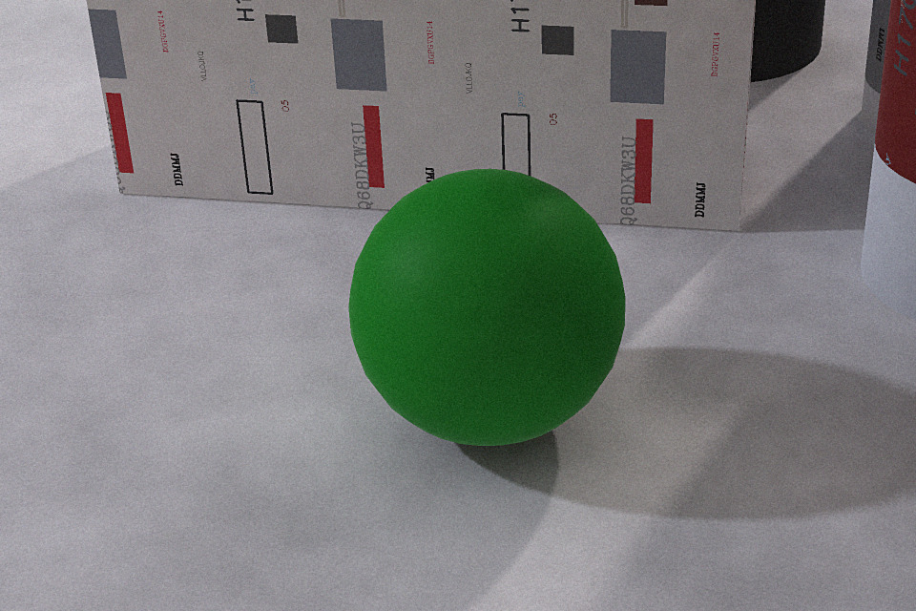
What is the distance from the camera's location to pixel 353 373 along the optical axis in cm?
42.0

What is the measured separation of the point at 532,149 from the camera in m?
0.47

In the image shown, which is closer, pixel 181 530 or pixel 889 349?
pixel 181 530

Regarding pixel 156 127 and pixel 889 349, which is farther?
pixel 156 127

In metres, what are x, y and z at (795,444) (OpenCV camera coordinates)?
(0.083, 0.034, 0.388)

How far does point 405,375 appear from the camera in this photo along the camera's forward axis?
361 mm

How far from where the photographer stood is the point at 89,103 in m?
0.57

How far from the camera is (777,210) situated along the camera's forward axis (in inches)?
19.10

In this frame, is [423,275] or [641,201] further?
[641,201]

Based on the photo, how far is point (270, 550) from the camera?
362 mm

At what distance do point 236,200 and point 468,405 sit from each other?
0.559 feet

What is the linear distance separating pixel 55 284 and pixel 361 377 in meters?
0.11

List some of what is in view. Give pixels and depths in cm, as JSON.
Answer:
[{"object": "ball", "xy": [487, 307], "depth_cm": 35.0}]

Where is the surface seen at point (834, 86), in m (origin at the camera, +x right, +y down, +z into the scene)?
(0.133, -0.077, 0.558)

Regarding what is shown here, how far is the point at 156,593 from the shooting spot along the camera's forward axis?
0.35 meters

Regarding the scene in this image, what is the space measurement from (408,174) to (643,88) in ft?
0.26

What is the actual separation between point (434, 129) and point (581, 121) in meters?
0.04

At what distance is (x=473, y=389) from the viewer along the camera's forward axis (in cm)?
35.6
